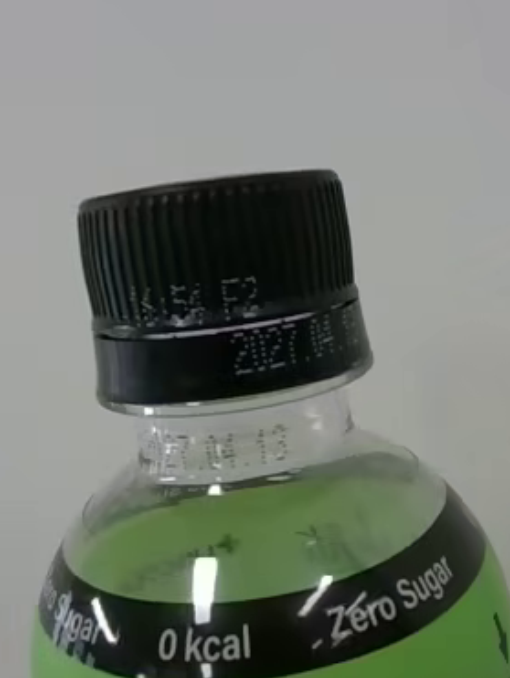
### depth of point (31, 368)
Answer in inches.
10.1 inches

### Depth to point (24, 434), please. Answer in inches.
10.1 inches

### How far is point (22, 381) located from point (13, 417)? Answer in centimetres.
1.4 centimetres

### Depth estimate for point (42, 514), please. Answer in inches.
10.1 inches

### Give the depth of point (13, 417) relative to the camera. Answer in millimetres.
257 millimetres

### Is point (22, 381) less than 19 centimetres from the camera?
no

